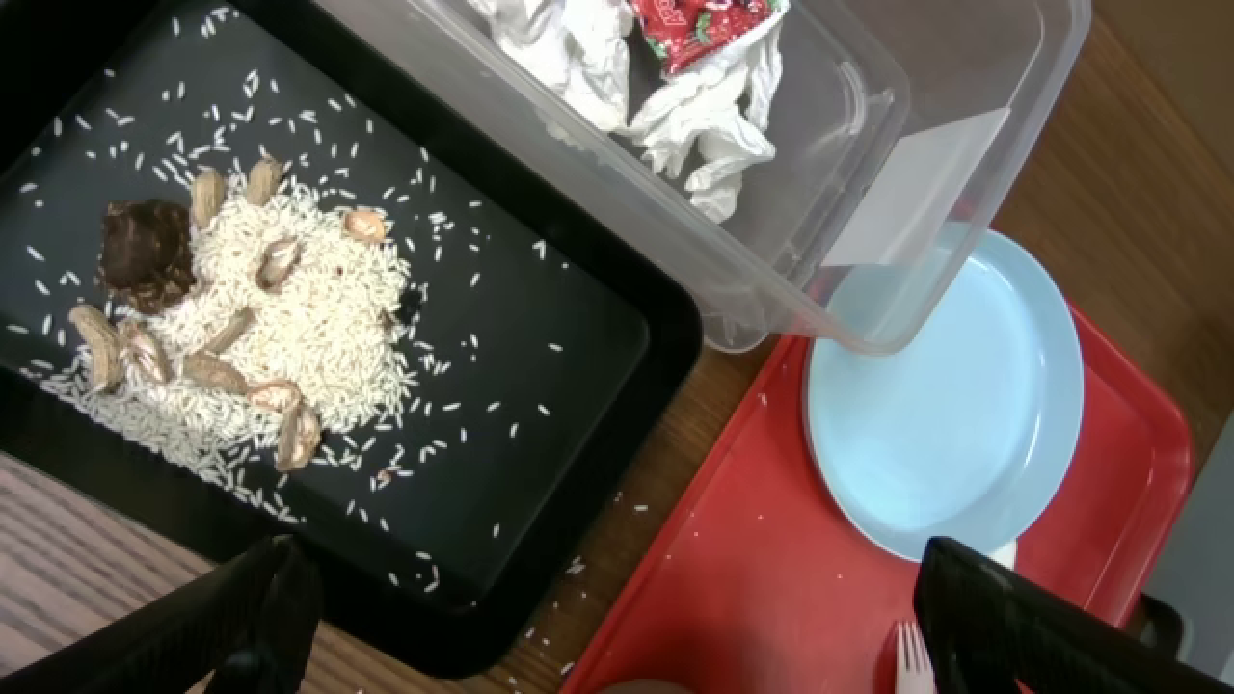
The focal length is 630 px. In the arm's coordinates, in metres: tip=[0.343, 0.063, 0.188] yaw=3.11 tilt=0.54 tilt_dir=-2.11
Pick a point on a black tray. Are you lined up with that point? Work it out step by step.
Black tray: pixel (585, 297)
Where the gripper would land: (493, 426)
Gap right in the picture: about 0.042 m
Gap up in the picture: about 0.060 m
Picture right, in the arm's axes = (cos(yaw), sin(yaw)) = (cos(3.11), sin(3.11)) = (-1.000, 0.032)
Picture up, in the arm's axes = (-sin(yaw), cos(yaw)) = (-0.032, -1.000)
Move = gap right * picture right + gap up * picture up = 0.042 * (-1.000, 0.032) + 0.060 * (-0.032, -1.000) = (-0.044, -0.059) m
New position = tip + move = (0.343, 0.063) + (-0.044, -0.059) = (0.299, 0.004) m
Length of the move = sqrt((-0.044)^2 + (-0.059)^2) = 0.074 m
Lined up (within 0.02 m)? 0.074 >= 0.02, so no
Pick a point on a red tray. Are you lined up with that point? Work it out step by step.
Red tray: pixel (760, 606)
Where the gripper would land: (493, 426)
Gap right in the picture: about 0.139 m
Gap up in the picture: about -0.098 m
Picture right, in the arm's axes = (cos(yaw), sin(yaw)) = (cos(3.11), sin(3.11)) = (-1.000, 0.032)
Picture up, in the arm's axes = (-sin(yaw), cos(yaw)) = (-0.032, -1.000)
Move = gap right * picture right + gap up * picture up = 0.139 * (-1.000, 0.032) + (-0.098) * (-0.032, -1.000) = (-0.136, 0.102) m
New position = tip + move = (0.343, 0.063) + (-0.136, 0.102) = (0.207, 0.165) m
Length of the move = sqrt((-0.136)^2 + 0.102^2) = 0.170 m
Lined up (within 0.02 m)? 0.170 >= 0.02, so no
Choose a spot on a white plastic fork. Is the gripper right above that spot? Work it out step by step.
White plastic fork: pixel (911, 658)
Where the gripper would land: (493, 426)
Gap right in the picture: about 0.230 m
Gap up in the picture: about -0.135 m
Picture right, in the arm's axes = (cos(yaw), sin(yaw)) = (cos(3.11), sin(3.11)) = (-1.000, 0.032)
Picture up, in the arm's axes = (-sin(yaw), cos(yaw)) = (-0.032, -1.000)
Move = gap right * picture right + gap up * picture up = 0.230 * (-1.000, 0.032) + (-0.135) * (-0.032, -1.000) = (-0.226, 0.142) m
New position = tip + move = (0.343, 0.063) + (-0.226, 0.142) = (0.117, 0.205) m
Length of the move = sqrt((-0.226)^2 + 0.142^2) = 0.267 m
Lined up (within 0.02 m)? 0.267 >= 0.02, so no
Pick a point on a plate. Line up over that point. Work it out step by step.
Plate: pixel (939, 421)
Where the gripper would land: (493, 426)
Gap right in the picture: about 0.249 m
Gap up in the picture: about -0.003 m
Picture right, in the arm's axes = (cos(yaw), sin(yaw)) = (cos(3.11), sin(3.11)) = (-1.000, 0.032)
Picture up, in the arm's axes = (-sin(yaw), cos(yaw)) = (-0.032, -1.000)
Move = gap right * picture right + gap up * picture up = 0.249 * (-1.000, 0.032) + (-0.003) * (-0.032, -1.000) = (-0.249, 0.011) m
New position = tip + move = (0.343, 0.063) + (-0.249, 0.011) = (0.094, 0.074) m
Length of the move = sqrt((-0.249)^2 + 0.011^2) = 0.249 m
Lined up already (within 0.02 m)? 0.249 >= 0.02, so no
